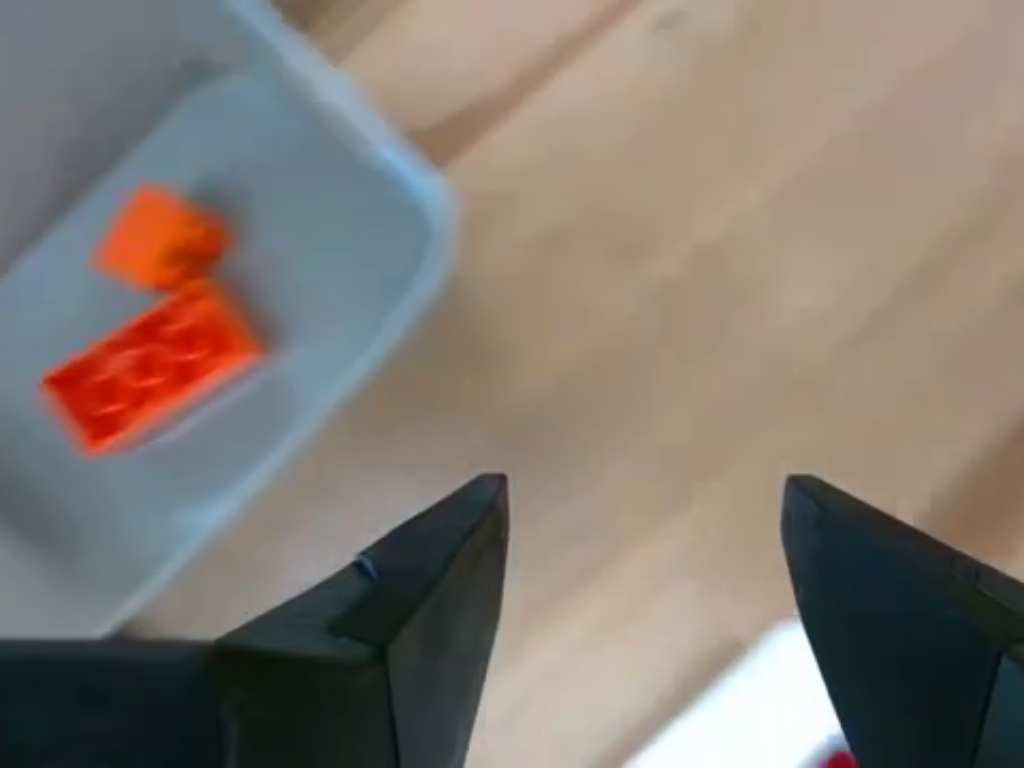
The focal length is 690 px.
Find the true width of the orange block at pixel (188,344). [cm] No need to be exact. 3 cm
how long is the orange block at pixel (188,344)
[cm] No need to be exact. 7 cm
